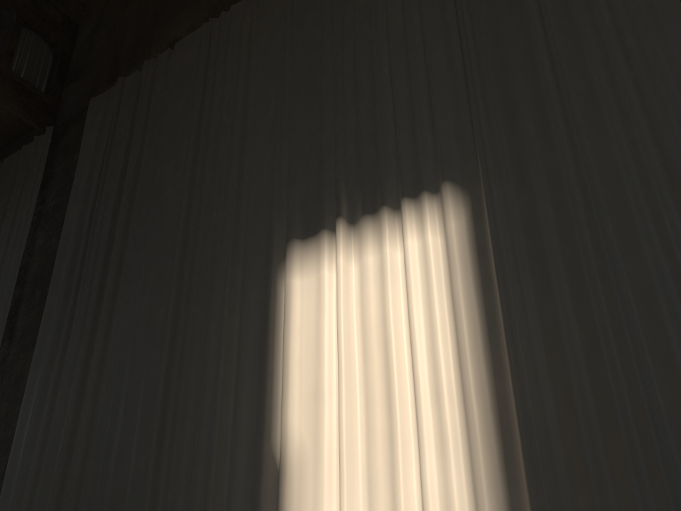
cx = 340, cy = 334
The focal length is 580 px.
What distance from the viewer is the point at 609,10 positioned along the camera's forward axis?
4.62 metres

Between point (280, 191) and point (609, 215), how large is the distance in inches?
128

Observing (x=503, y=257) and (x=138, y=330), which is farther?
(x=138, y=330)

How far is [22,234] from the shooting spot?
9076 mm

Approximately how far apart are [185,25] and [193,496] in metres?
7.25

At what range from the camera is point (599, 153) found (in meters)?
4.24

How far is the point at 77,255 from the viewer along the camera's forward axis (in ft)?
26.1

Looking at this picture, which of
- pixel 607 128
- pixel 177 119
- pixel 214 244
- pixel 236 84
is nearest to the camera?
pixel 607 128

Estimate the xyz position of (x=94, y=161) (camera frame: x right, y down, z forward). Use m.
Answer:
(-3.62, -2.55, 8.60)

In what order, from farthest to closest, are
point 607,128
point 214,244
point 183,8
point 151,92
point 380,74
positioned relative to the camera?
point 183,8, point 151,92, point 214,244, point 380,74, point 607,128

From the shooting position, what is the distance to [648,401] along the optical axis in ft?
11.3

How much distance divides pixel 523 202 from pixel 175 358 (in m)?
3.62

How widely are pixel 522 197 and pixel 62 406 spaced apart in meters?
5.51

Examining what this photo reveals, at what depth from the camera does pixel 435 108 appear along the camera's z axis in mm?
5203

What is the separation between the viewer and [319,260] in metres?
5.36

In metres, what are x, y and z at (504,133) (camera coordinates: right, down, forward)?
(1.34, -1.64, 4.77)

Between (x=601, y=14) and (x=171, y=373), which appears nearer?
(x=601, y=14)

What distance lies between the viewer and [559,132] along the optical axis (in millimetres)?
4462

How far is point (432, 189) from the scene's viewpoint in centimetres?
498

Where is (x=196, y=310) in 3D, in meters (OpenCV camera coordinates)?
(-1.49, -0.25, 6.05)

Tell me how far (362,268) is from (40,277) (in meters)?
5.82

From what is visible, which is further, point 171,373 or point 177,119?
point 177,119

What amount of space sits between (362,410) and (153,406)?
2471mm
